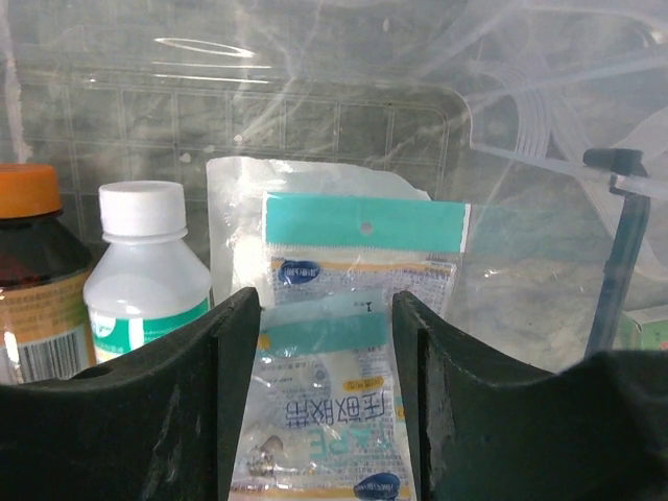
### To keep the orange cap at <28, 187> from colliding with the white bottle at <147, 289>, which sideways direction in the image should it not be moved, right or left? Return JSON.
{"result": "right"}

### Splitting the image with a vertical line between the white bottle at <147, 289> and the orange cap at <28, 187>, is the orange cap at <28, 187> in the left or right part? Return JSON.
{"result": "left"}

